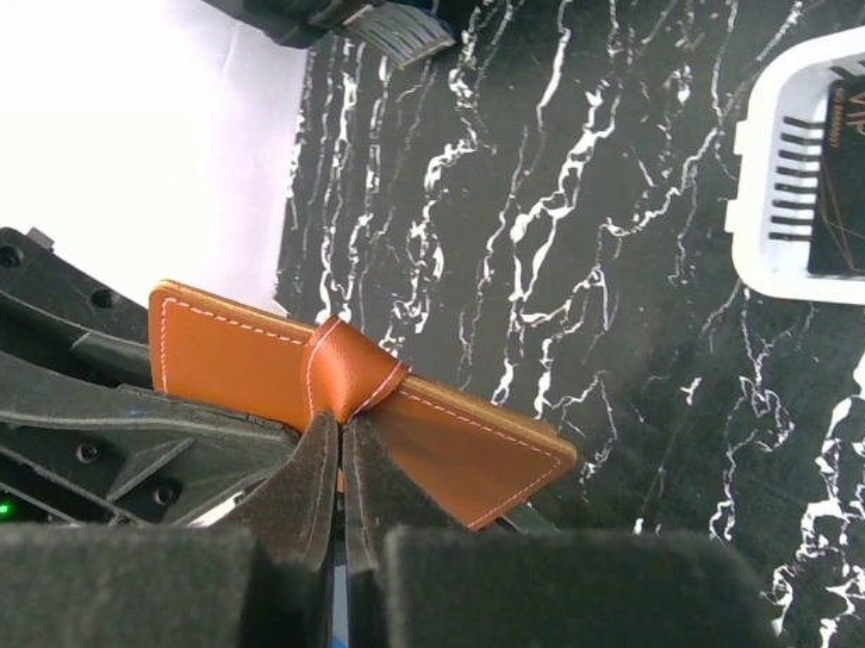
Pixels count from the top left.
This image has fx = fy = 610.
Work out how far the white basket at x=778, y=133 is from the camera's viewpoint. Around 26.7 centimeters
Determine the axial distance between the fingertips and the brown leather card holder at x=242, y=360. Around 1.1 centimeters
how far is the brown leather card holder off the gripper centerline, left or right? Left 2.4 centimeters
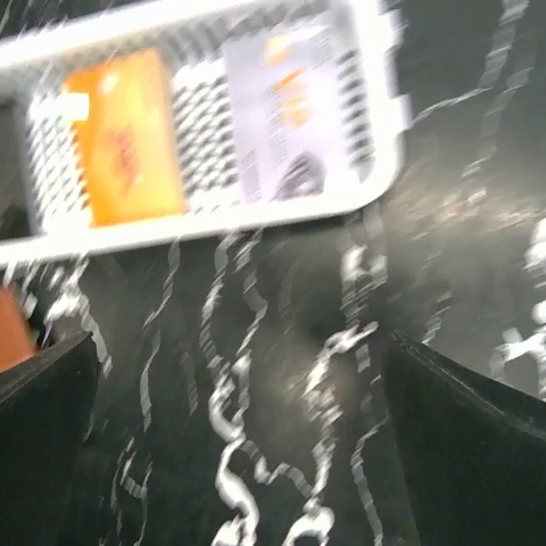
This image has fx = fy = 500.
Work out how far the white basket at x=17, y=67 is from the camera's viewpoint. Around 25.5 centimeters
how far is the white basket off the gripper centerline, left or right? Left 11.4 centimeters
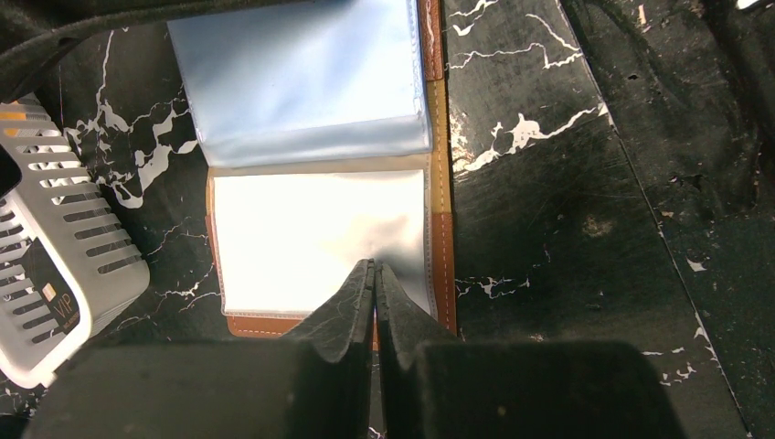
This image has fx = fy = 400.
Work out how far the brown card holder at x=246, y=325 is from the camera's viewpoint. Around 18.2 centimeters
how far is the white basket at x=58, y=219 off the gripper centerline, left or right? Left 14.2 centimeters
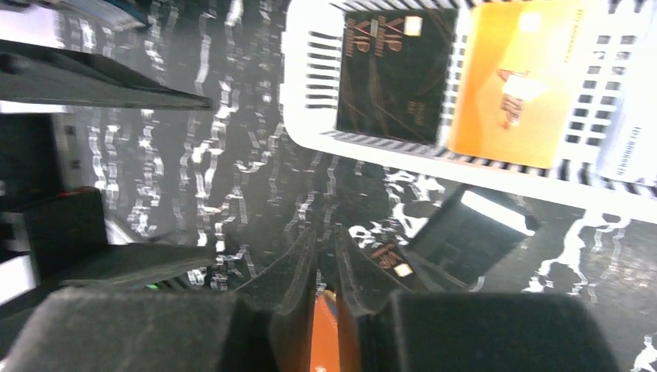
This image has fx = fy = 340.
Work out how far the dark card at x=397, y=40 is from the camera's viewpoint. Around 22.8 centimeters
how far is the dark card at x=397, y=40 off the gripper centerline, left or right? Right 5.1 centimeters
